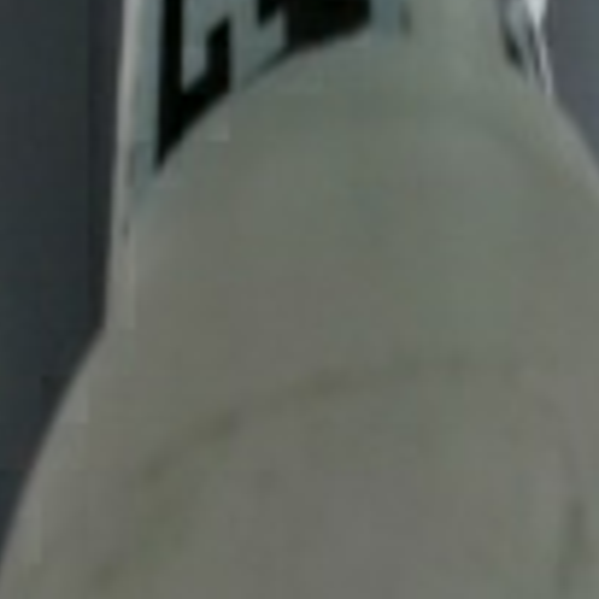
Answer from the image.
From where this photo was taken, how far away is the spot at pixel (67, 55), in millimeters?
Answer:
about 272 millimeters
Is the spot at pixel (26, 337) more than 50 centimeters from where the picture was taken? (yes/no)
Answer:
no
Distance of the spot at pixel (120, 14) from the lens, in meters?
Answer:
about 0.266 meters
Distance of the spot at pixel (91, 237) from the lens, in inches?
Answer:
about 12.3 inches
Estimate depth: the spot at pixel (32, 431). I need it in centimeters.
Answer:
about 36.3 centimeters
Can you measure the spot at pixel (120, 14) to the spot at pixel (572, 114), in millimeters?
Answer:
about 147 millimeters
